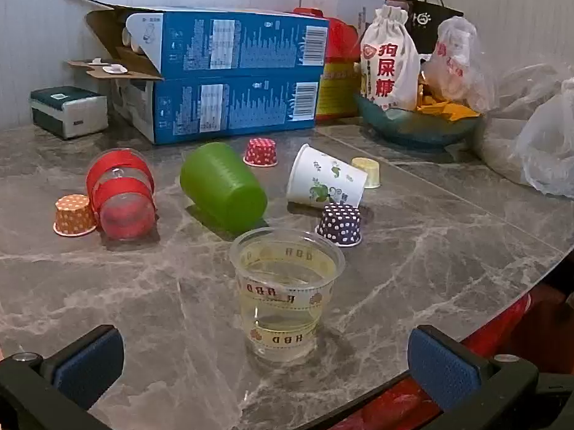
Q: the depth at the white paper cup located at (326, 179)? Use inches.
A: 19.2 inches
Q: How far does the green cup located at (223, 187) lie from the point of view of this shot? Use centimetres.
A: 44.1 centimetres
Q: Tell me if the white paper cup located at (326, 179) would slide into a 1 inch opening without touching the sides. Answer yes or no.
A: no
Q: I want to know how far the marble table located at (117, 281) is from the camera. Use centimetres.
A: 37.5 centimetres
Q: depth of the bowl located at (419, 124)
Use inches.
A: 27.8 inches
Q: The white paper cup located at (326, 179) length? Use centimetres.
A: 8.3 centimetres
